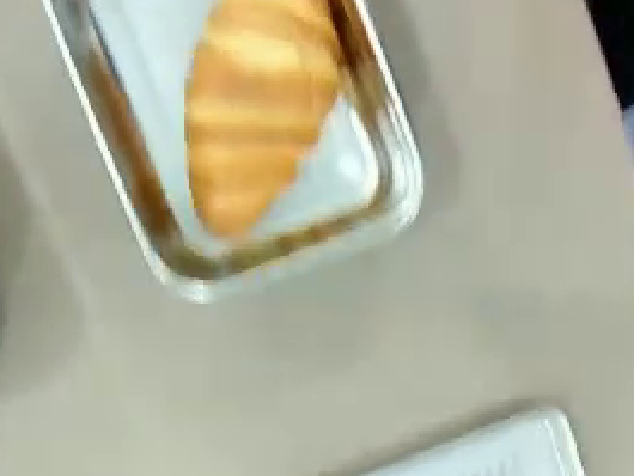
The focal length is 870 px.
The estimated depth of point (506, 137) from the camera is 44 cm.
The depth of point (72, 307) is 42 cm.
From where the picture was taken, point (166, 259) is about 38 cm away.
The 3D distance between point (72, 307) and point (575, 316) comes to 26 cm.
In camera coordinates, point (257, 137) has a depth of 38 cm.
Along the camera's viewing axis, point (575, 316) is 45 cm out.
